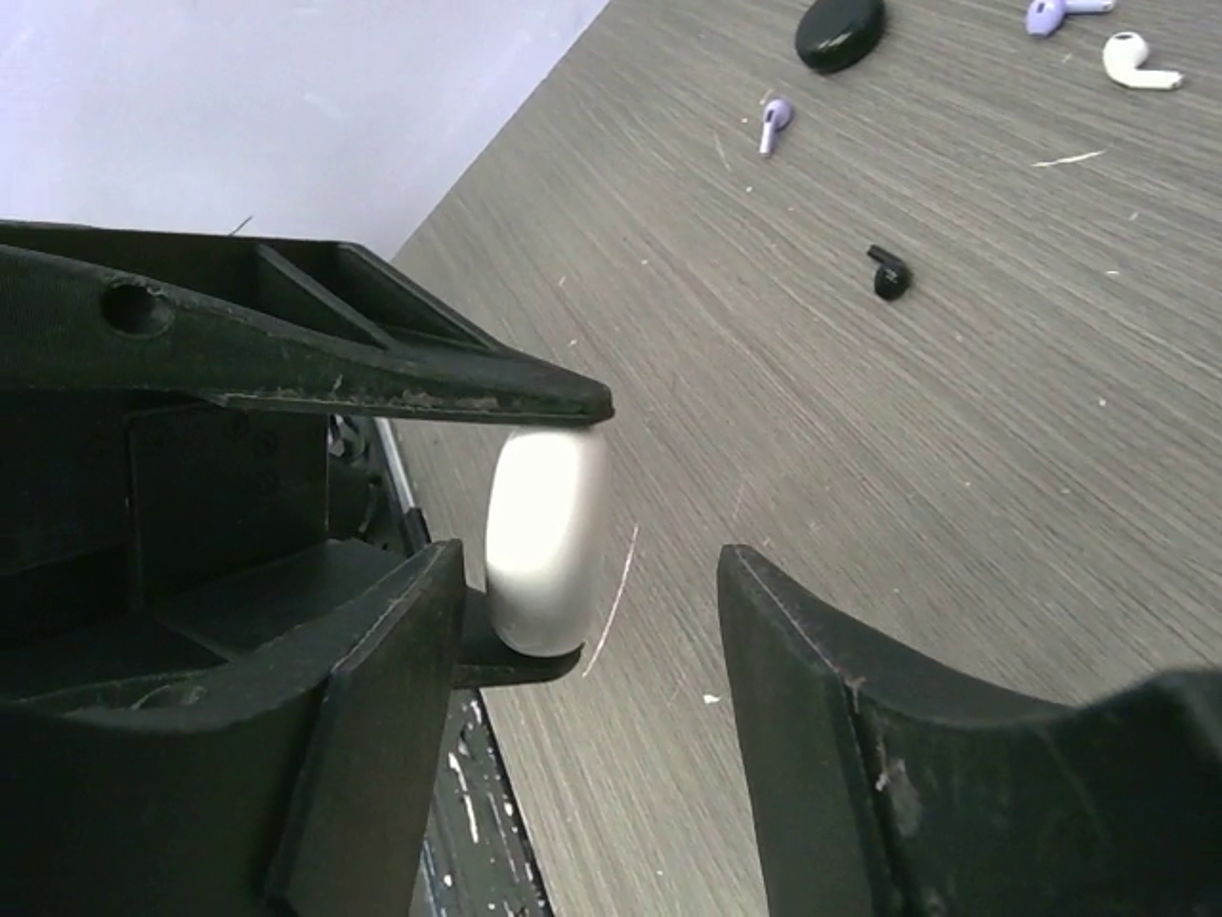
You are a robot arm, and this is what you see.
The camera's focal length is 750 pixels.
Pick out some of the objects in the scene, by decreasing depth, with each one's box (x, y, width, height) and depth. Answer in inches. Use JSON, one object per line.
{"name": "purple earbud", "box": [760, 97, 34, 60], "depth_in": 16.2}
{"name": "black earbud", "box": [867, 245, 46, 57], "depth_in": 13.0}
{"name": "white earbud", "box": [1102, 32, 82, 58], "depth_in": 11.8}
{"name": "white earbud", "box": [485, 428, 124, 229], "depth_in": 5.2}

